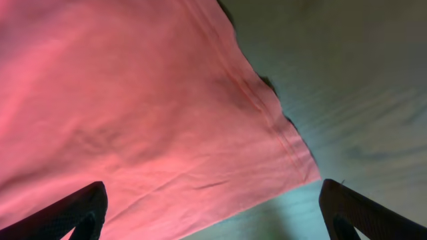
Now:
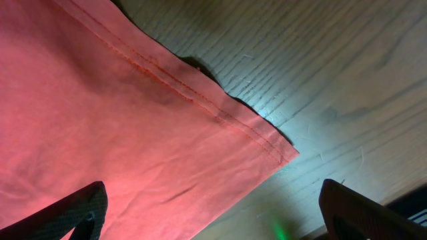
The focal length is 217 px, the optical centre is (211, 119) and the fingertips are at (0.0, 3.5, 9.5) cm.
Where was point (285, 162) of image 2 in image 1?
[308, 181]
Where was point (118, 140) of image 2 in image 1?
[192, 125]
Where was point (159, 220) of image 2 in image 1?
[185, 203]
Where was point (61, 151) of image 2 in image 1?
[142, 122]
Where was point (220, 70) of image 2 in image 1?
[283, 94]
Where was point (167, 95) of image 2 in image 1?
[244, 101]
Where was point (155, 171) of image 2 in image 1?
[203, 159]
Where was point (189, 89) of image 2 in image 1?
[260, 101]
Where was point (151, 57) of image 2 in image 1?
[241, 70]
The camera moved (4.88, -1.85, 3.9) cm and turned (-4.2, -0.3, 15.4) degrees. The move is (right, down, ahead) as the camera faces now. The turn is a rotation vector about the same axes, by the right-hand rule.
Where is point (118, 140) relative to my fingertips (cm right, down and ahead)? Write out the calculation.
Same point in image 1: (192, 125)
Lens distortion: small
With the camera's turn undone = (192, 125) rotated by (4.2, 0.3, -15.4) degrees = (193, 114)
Shift in x = 193 - 118 = 75 px
Pixels from centre = 193 - 211 = -18 px
Depth = (focal length * move right - pixels from centre * move ahead) / shift = (217 * 4.88 - (-18) * 3.9) / 75 = (1058.96 - (-70.2)) / 75 = 1129.16 / 75 = 15.1 cm
Right of the camera = (x - centre x) * depth / focal length = (118 - 211) * 15.1 / 217 = -6.5 cm
Down from the camera = (y - centre y) * depth / focal length = (140 - 119) * 15.1 / 217 = 1.5 cm
Offset = (right, down, depth) - fingertips = (-6.5, 1.5, 15.1) - (0.0, 3.5, 9.5) = (-6.5, -2.0, 5.6) cm
Between the fingers? no
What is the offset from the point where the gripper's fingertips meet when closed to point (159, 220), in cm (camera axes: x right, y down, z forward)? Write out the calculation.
Same point in image 1: (185, 203)
Lens distortion: small
With the camera's turn undone = (185, 203) rotated by (4.2, 0.3, -15.4) degrees = (207, 189)
Shift in x = 207 - 159 = 48 px
Pixels from centre = 207 - 211 = -4 px
Depth = (focal length * move right - pixels from centre * move ahead) / shift = (217 * 4.88 - (-4) * 3.9) / 48 = (1058.96 - (-15.6)) / 48 = 1074.56 / 48 = 22.4 cm
Right of the camera = (x - centre x) * depth / focal length = (159 - 211) * 22.4 / 217 = -5.4 cm
Down from the camera = (y - centre y) * depth / focal length = (220 - 119) * 22.4 / 217 = 10.4 cm
Offset = (right, down, depth) - fingertips = (-5.4, 10.4, 22.4) - (0.0, 3.5, 9.5) = (-5.4, 6.9, 12.9) cm
Between the fingers? no
